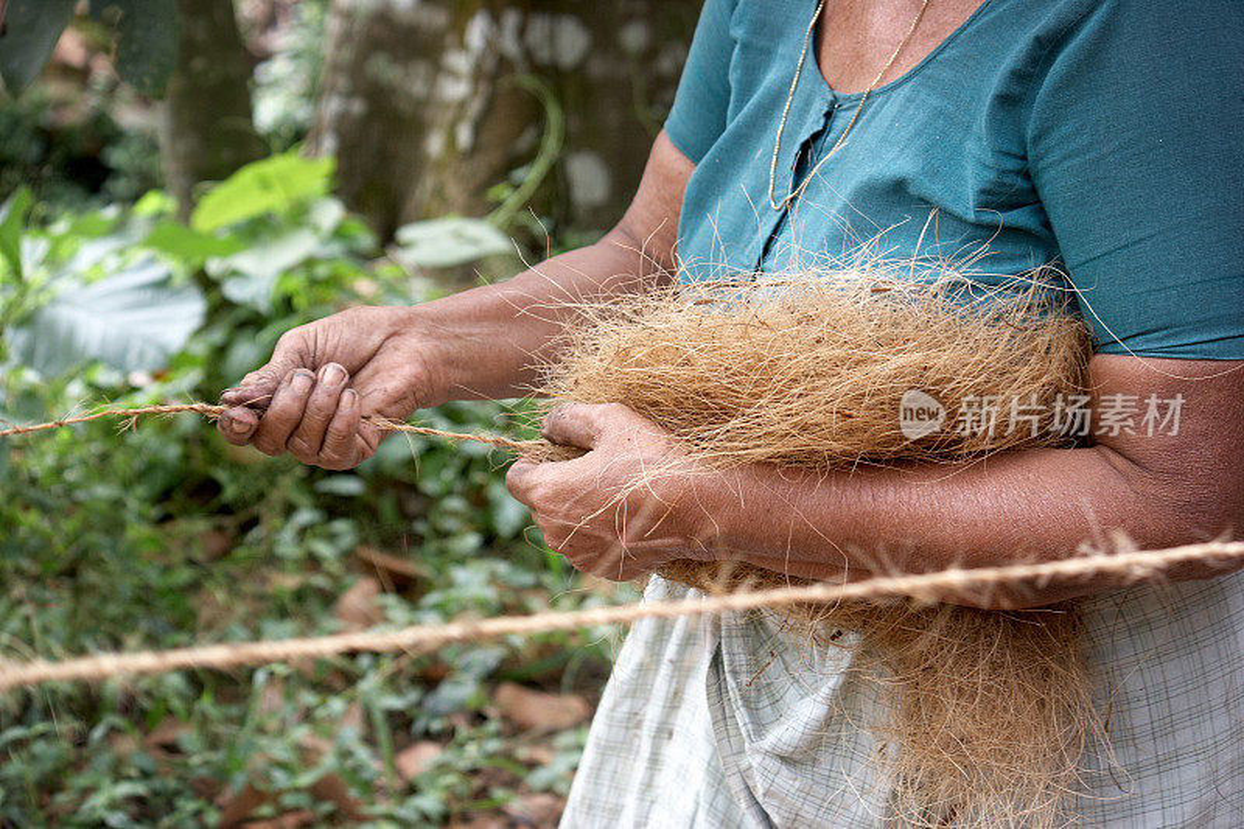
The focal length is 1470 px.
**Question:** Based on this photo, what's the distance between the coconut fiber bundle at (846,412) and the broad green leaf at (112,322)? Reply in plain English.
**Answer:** The distance is about 93.0 centimeters.

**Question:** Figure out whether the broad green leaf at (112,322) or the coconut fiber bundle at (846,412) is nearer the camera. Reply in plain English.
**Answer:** That would be the coconut fiber bundle.

